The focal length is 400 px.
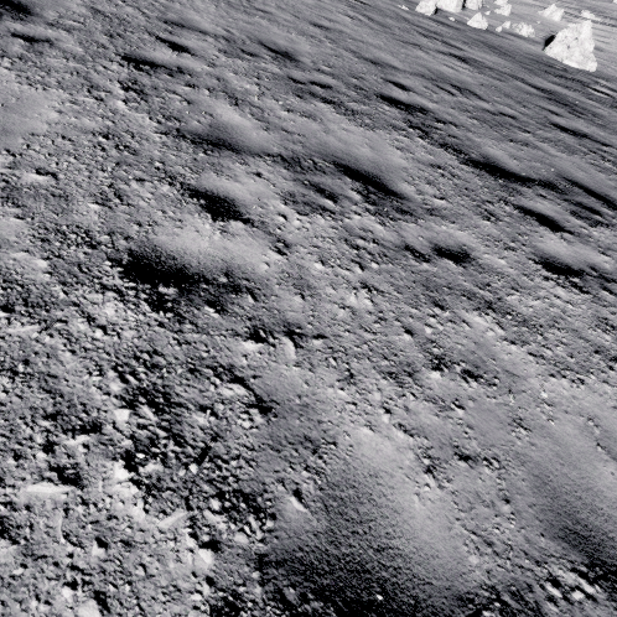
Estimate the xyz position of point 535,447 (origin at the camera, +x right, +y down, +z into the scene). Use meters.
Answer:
(1.46, 0.90, 2.72)

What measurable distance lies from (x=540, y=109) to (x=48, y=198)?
33.2 ft

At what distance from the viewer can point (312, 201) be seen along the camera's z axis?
3.98 metres

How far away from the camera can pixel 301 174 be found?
4.28m

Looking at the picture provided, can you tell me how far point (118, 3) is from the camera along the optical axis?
21.6ft

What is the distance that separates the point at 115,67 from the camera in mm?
4834

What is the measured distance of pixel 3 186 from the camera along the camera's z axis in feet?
9.49

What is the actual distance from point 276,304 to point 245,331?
362 millimetres

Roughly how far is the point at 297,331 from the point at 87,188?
7.04ft

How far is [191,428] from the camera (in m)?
2.11

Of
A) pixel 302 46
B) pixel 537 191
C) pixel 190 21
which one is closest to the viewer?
pixel 537 191

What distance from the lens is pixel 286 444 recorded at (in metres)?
2.22

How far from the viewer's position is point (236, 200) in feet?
11.9

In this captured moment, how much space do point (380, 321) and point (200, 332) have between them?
1.37 meters

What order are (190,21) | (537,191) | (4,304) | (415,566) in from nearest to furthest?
(415,566)
(4,304)
(537,191)
(190,21)

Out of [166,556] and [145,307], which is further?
[145,307]

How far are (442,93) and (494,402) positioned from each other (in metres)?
7.22

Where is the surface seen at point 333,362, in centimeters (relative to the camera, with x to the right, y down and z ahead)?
(16, 36, 269)

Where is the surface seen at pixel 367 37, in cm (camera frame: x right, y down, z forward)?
(140, -664, 965)

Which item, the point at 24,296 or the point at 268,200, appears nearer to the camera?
the point at 24,296

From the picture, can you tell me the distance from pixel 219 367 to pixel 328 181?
272 cm

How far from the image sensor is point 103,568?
162 cm

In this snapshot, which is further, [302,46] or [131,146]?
[302,46]
